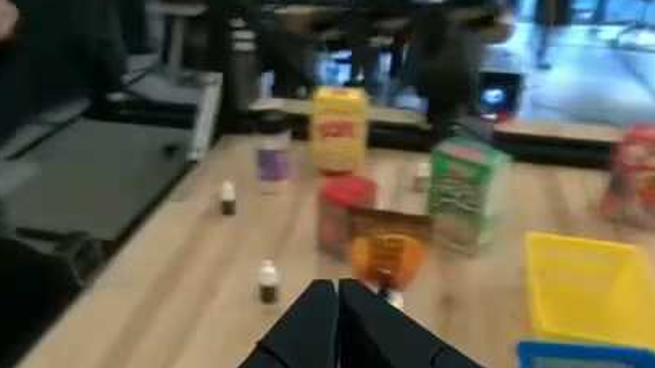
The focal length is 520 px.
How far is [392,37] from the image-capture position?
554 mm

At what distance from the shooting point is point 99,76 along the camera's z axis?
0.95m

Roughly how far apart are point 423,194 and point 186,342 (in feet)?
1.29

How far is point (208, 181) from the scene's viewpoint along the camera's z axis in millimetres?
756

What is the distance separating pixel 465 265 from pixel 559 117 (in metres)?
2.54

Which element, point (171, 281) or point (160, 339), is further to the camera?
point (171, 281)

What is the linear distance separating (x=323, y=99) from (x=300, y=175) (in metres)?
0.12

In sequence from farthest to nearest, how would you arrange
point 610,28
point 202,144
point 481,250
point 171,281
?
point 610,28, point 202,144, point 481,250, point 171,281

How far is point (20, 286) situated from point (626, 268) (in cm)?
66.0

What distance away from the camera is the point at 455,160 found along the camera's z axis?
58.3cm

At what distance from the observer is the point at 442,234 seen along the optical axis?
627 mm

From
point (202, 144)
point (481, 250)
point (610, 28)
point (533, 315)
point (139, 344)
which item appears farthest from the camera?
point (610, 28)

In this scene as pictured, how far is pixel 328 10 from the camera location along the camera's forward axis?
531 millimetres

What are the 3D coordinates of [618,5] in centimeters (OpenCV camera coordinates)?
(205.1, -125.3, 391.1)

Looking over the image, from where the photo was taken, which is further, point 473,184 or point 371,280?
point 473,184

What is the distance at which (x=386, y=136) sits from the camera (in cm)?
87.3

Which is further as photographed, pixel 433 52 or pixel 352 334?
pixel 433 52

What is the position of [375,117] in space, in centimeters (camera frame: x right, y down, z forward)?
(8.3, -11.7, 95.1)

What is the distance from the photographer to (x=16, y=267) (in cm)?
59.3

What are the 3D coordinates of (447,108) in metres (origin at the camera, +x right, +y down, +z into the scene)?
(0.184, -0.115, 0.836)

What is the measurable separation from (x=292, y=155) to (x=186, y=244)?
273 mm

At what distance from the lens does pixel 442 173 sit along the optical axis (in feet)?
1.97

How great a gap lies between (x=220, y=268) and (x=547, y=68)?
3.49 metres
